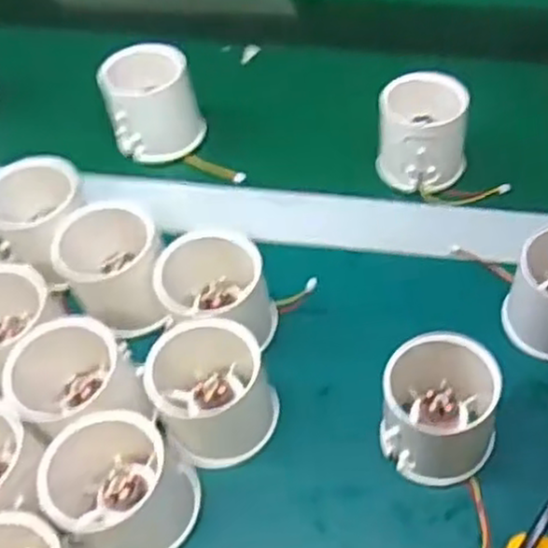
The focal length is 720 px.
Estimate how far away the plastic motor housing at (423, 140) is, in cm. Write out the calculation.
Endpoints: (423, 71), (423, 193)
Actual size ≈ 7.7 cm
Size in pixels = 193 − 71 = 122 px
Distance = focal length × actual size / size in pixels = 720 × 7.7 / 122 = 45.4 cm
